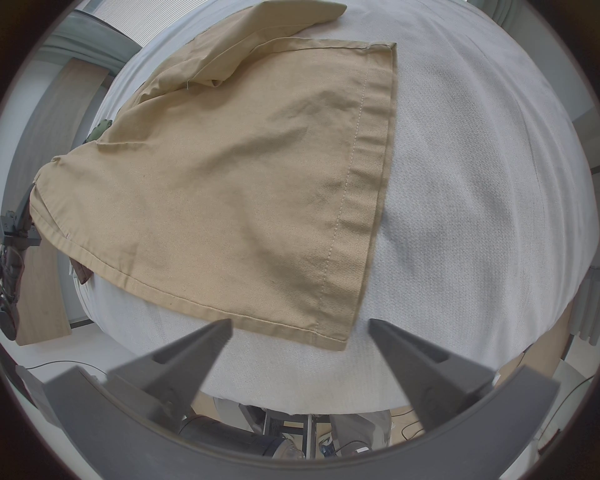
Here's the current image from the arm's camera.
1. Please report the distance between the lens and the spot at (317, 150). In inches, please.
Roughly 3.9 in.
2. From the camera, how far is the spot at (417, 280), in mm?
Roughly 87 mm.
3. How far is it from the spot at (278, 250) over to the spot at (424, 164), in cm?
Close to 11.2 cm.
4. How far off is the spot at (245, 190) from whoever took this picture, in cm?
The depth is 11.3 cm.
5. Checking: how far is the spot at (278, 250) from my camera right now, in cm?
10.7 cm.
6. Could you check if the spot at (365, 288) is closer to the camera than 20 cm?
Yep
